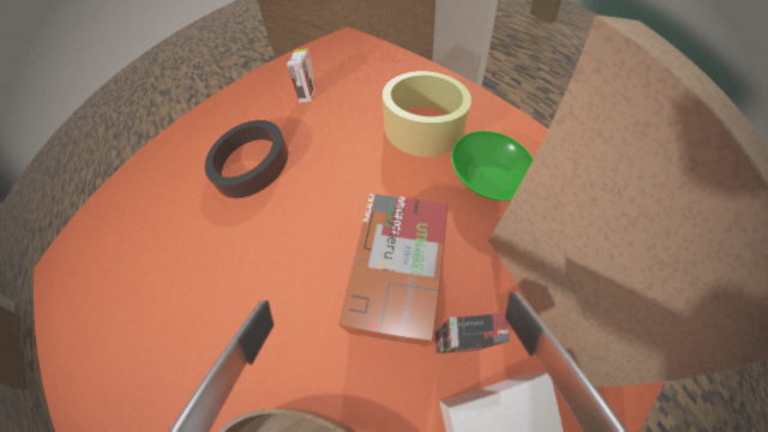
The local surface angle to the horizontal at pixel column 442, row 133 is 90°.
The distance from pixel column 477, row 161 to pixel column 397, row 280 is 16.2 cm.
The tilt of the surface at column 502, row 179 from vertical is 90°.
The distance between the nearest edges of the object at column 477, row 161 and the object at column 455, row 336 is 10.5 cm.
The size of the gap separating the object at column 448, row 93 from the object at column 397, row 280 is 8.4 cm.
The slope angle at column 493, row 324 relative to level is 0°.
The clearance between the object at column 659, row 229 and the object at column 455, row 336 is 5.1 cm.
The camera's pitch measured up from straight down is 30°.
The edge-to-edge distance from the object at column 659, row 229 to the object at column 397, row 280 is 4.3 cm.
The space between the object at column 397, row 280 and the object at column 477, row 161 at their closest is 3.6 cm.
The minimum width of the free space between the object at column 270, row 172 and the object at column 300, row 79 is 6.4 cm.
